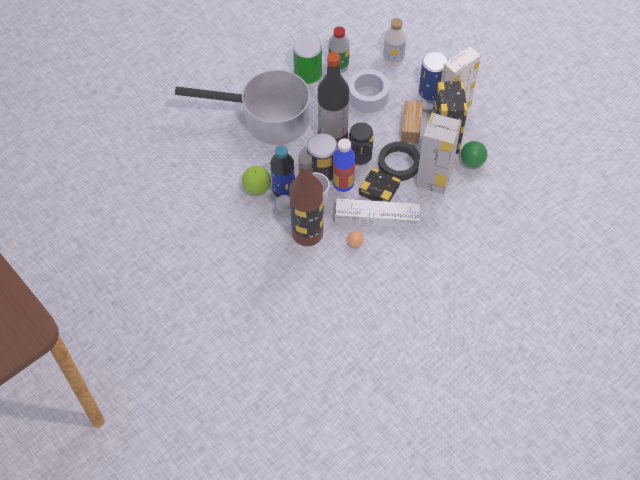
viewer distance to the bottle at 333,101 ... 233 cm
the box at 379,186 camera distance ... 239 cm
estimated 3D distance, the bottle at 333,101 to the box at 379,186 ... 24 cm
